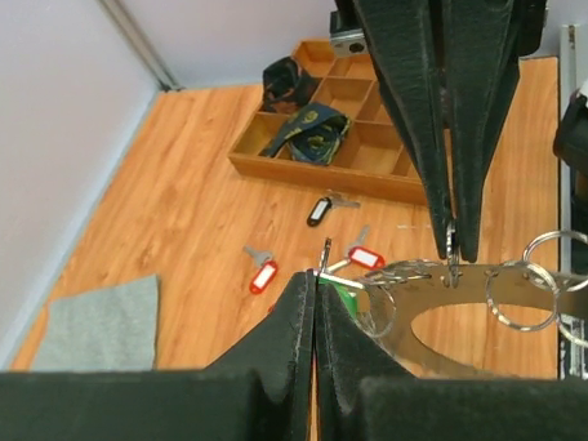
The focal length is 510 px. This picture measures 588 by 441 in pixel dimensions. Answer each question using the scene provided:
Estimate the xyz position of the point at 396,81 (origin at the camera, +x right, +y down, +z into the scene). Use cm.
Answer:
(3.0, -4.0, 14.4)

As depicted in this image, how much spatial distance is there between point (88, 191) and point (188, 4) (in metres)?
0.365

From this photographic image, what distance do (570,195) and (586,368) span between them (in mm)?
202

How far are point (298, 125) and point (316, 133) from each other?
0.028 meters

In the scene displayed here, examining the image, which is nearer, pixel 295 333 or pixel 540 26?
pixel 295 333

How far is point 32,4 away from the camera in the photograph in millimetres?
780

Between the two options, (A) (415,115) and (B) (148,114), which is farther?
(B) (148,114)

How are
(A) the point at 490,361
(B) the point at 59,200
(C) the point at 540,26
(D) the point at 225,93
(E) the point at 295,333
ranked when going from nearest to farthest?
(E) the point at 295,333
(C) the point at 540,26
(A) the point at 490,361
(B) the point at 59,200
(D) the point at 225,93

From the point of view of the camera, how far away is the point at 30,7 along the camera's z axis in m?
0.776

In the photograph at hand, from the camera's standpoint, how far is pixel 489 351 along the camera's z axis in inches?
19.88

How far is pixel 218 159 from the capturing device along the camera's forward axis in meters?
0.826

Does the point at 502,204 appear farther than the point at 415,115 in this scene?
Yes

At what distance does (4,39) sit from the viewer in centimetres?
74.2

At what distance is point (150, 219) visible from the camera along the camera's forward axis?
0.800m

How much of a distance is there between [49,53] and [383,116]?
53.4 centimetres

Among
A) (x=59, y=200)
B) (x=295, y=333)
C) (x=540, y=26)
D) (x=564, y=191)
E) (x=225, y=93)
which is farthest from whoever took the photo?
(x=225, y=93)

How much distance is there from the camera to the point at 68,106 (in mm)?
845

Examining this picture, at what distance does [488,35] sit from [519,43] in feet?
0.177

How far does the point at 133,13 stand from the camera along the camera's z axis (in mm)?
922

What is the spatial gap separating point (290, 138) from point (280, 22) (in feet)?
0.879

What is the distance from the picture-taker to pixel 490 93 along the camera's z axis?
13.7cm

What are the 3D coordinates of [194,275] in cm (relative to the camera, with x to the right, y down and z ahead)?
(-13.8, 7.6, 70.4)

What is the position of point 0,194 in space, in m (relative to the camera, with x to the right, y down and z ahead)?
(-0.424, -0.038, 0.742)
